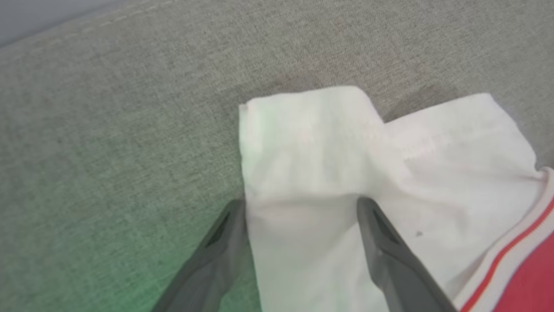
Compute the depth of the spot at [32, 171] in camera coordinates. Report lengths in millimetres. That's 113 mm.
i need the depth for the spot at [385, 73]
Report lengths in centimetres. About 13.9 cm.
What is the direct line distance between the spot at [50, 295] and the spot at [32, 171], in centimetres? Best guess: 4.8 cm.
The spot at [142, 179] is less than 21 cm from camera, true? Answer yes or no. Yes
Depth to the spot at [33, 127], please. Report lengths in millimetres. It's 116 mm away.
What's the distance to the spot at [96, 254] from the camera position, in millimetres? It's roughly 112 mm from the lens.
